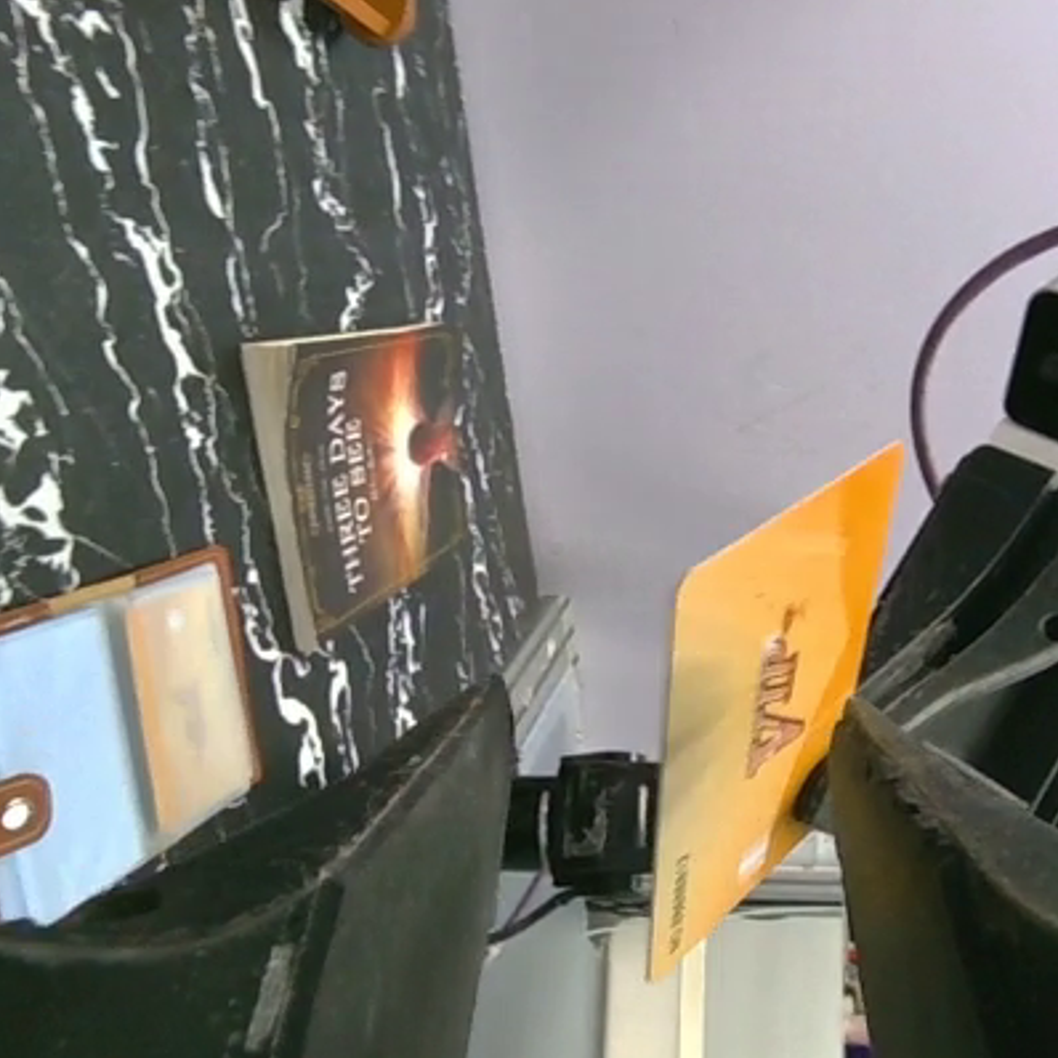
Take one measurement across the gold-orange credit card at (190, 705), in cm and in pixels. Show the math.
Real span ~ 9.2 cm
Opposite edges: (172, 579), (207, 813)
Apparent span = sqrt((207 - 172)**2 + (813 - 579)**2) = 237 px
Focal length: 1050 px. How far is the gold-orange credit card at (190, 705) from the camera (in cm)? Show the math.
Depth = focal length * real span / apparent span = 1050 * 9.2 / 237 = 40.8 cm
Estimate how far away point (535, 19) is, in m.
0.753
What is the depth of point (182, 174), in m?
0.424
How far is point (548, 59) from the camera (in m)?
0.761
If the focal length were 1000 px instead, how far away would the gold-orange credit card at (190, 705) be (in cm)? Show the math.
Depth = focal length * real span / apparent span = 1000 * 9.2 / 237 = 38.8 cm
